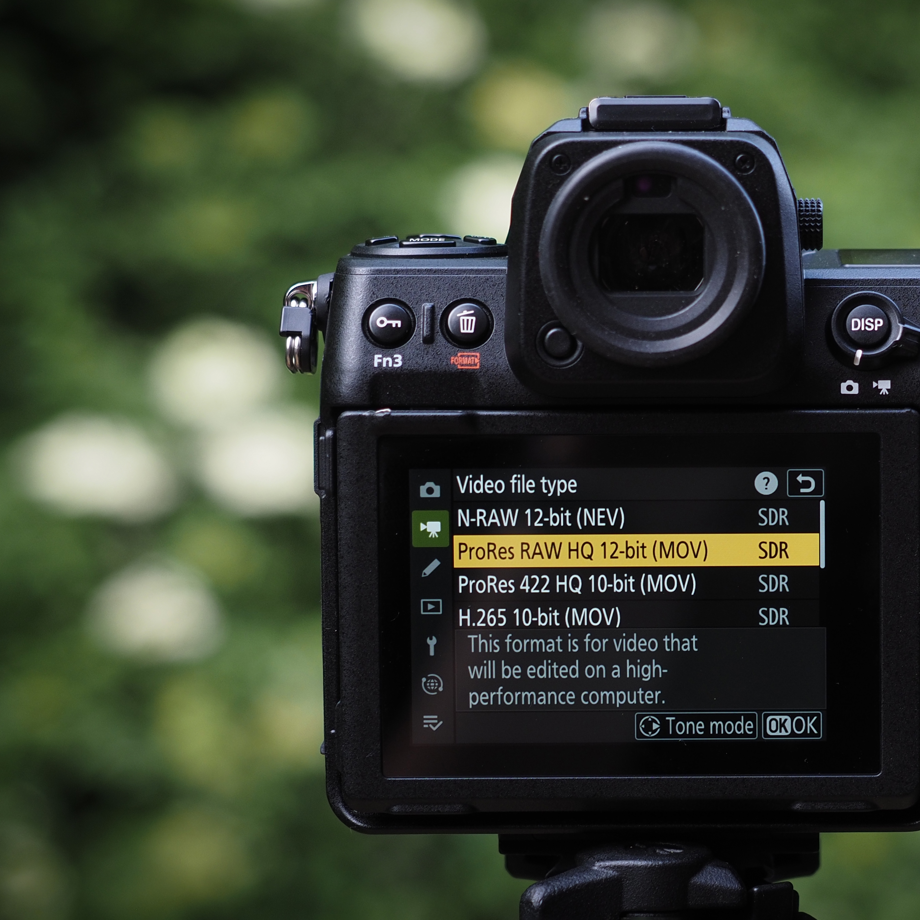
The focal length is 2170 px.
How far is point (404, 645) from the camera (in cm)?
35.3
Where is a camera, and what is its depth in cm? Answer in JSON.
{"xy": [744, 509], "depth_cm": 35.2}
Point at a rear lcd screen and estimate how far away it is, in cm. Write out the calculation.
Location: (631, 606)
Edge pixels: (381, 611), (877, 601)
Size in pixels = sqrt((877 - 381)**2 + (611 - 601)**2) = 496 px
True size ~ 8.1 cm
Distance from the camera = focal length * true size / size in pixels = 2170 * 8.1 / 496 = 35.4 cm
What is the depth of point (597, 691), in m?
0.35
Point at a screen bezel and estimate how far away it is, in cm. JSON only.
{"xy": [617, 788], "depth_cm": 35.4}
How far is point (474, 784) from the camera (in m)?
0.35
